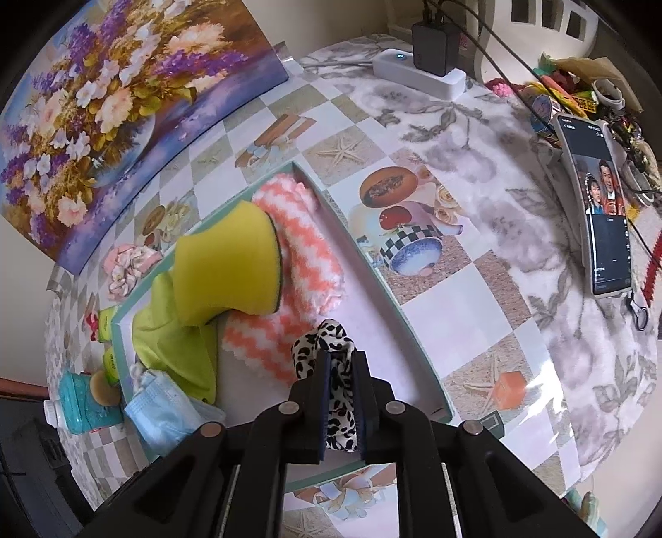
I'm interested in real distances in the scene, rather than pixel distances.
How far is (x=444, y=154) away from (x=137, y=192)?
0.461m

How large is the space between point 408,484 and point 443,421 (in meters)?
0.112

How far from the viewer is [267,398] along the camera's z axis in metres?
0.187

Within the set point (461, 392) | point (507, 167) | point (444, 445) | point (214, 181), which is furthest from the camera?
point (214, 181)

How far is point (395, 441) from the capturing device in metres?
0.067

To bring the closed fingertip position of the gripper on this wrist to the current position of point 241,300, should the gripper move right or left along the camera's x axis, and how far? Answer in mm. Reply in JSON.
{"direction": "left", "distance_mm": 63}

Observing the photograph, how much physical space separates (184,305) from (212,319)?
35 mm

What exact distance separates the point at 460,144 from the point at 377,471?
0.982 ft

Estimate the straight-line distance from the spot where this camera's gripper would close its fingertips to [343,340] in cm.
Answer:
1.2

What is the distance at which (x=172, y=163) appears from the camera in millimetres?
304

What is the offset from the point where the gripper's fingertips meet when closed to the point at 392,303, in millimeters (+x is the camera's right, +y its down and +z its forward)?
(35, -29, 29)

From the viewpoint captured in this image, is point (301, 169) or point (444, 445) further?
point (301, 169)

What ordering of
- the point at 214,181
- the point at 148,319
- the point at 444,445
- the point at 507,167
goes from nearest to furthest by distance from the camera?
the point at 444,445 < the point at 507,167 < the point at 148,319 < the point at 214,181

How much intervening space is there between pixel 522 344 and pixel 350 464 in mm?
154

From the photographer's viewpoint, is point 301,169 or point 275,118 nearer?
point 301,169

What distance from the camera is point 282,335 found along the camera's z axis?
16.8cm

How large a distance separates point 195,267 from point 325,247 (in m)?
0.099

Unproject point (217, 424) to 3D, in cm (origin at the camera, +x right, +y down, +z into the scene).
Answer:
(-3.8, 4.3, 6.7)

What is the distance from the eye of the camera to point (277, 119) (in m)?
0.258

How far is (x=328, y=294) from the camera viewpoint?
0.497ft

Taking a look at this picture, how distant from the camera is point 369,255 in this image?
195 mm

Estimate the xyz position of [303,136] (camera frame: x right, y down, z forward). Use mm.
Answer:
(-35, -171, 241)

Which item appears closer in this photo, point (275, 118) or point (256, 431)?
point (256, 431)

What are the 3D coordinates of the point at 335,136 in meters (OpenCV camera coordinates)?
(0.000, -0.162, 0.231)

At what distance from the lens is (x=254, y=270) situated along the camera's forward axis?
0.157m

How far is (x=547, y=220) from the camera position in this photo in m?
0.162

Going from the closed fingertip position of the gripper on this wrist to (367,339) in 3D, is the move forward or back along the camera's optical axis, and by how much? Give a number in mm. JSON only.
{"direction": "forward", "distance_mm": 50}
